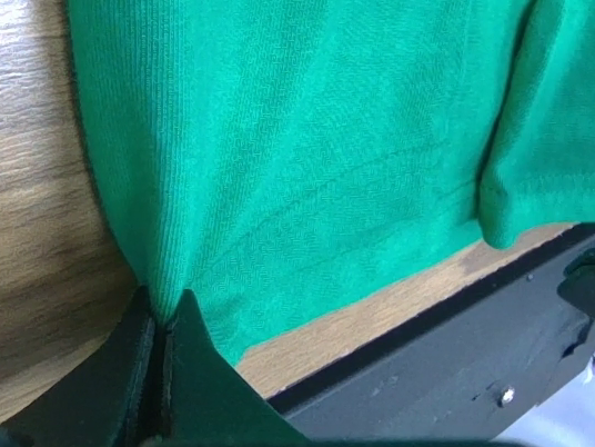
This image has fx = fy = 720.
Prompt: Could you estimate how far the surface at (234, 391) is from the camera? In cm, please. Leave out the unit.
Response: 9.0

Prompt: Which is closer to the camera if you compare the surface at (73, 386) and the surface at (202, 146)?
Response: surface at (73, 386)

Prompt: Estimate depth: the surface at (81, 348). In cm, please. Leave out the unit.
Response: 14.6

